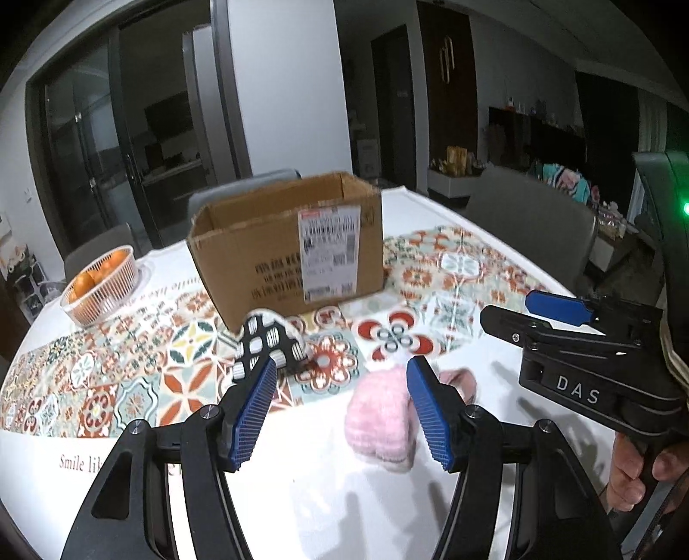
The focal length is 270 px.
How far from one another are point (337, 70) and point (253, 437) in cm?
162.7

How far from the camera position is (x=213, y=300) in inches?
11.95

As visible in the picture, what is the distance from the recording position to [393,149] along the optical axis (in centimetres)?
301.3

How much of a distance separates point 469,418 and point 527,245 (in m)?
0.541

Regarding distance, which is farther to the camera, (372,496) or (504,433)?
(372,496)

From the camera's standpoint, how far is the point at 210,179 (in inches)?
57.50

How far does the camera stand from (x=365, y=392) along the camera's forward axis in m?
0.197

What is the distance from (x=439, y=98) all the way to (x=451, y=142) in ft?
1.641

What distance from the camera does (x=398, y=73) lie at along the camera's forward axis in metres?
2.171

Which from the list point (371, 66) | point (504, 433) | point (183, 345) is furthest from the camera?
point (371, 66)

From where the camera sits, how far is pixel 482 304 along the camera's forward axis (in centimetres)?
34.1

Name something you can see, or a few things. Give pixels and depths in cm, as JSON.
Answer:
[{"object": "cardboard box", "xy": [289, 250], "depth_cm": 29.7}]

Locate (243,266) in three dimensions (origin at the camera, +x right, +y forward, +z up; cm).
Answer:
(-11.3, 29.0, 3.0)

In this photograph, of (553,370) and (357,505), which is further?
(357,505)

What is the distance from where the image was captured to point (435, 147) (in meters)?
2.249

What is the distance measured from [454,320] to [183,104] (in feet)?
12.097

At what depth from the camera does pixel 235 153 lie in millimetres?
1232

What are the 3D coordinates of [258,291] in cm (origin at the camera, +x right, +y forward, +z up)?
(-10.2, 31.6, 0.2)
